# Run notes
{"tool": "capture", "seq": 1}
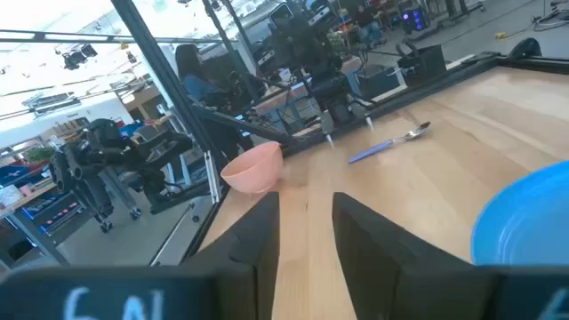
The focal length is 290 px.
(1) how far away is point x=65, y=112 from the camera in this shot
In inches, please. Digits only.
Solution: 156.1
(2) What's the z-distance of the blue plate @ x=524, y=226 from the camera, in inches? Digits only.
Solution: 10.6
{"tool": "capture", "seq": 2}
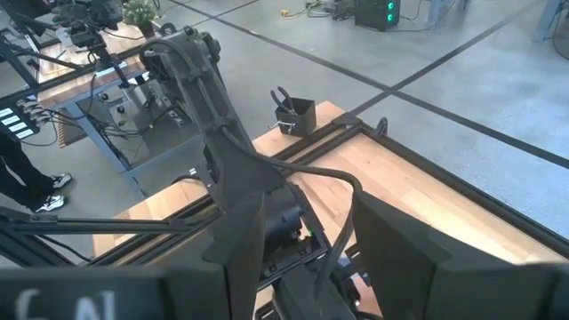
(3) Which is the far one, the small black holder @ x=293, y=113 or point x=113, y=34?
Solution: point x=113, y=34
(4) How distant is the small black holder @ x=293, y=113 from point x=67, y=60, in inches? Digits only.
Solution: 62.1
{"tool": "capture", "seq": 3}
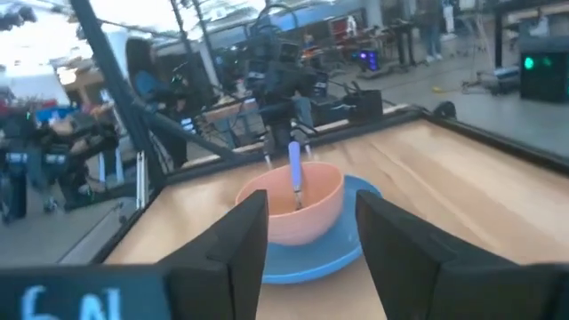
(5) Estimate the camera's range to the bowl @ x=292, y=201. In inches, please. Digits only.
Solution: 18.1
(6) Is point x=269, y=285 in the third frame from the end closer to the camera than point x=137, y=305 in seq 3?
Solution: no
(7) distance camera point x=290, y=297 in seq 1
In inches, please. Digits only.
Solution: 13.3
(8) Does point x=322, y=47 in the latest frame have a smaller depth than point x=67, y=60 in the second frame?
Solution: no
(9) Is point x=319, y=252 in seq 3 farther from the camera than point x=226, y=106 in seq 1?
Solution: no
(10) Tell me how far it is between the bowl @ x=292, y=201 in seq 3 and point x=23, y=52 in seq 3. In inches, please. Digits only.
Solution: 177.7
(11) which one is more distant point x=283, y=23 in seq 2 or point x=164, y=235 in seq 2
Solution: point x=283, y=23 in seq 2
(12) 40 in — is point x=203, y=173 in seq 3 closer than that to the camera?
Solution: yes
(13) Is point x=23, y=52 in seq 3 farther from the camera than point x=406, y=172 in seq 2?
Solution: yes
